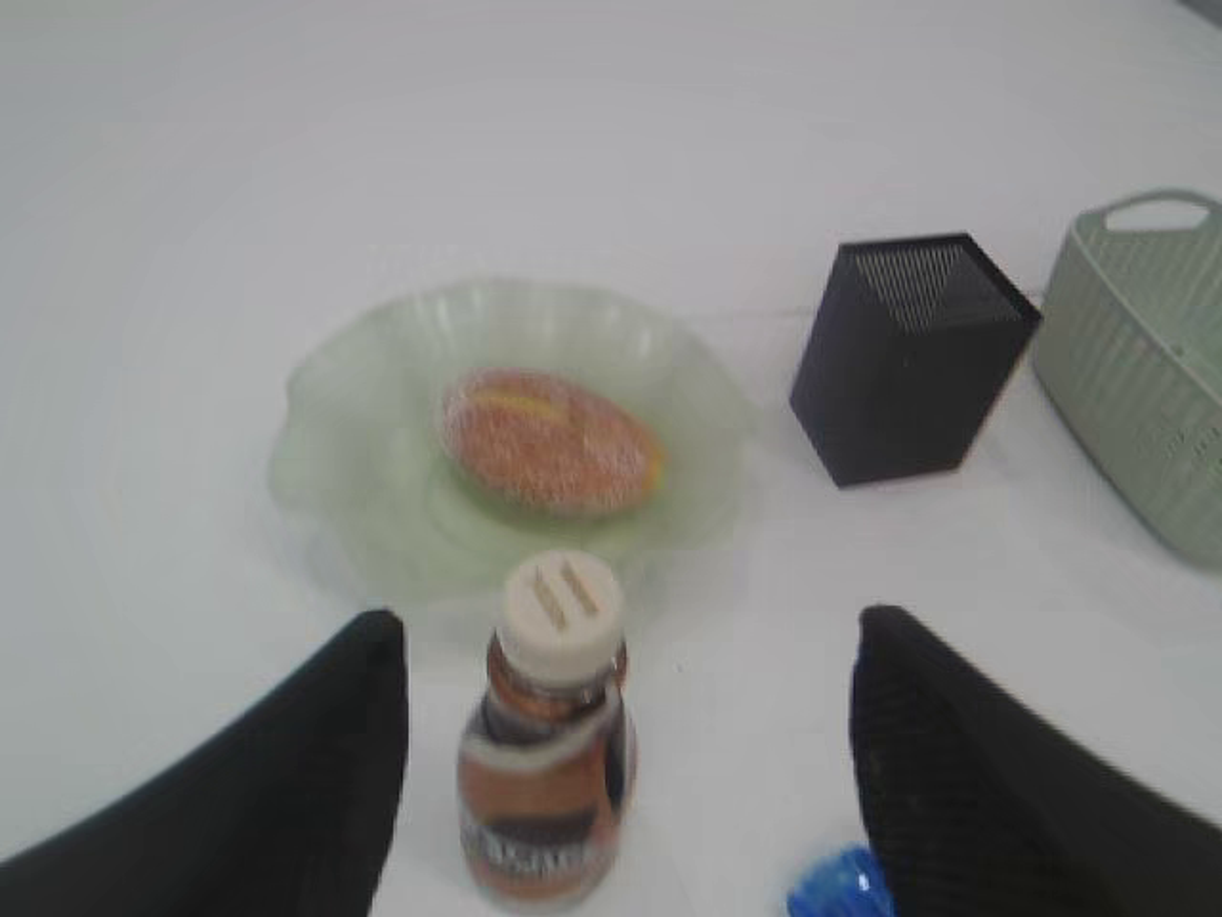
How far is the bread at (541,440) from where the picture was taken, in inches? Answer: approx. 16.5 inches
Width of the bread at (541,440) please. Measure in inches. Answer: approx. 2.4 inches
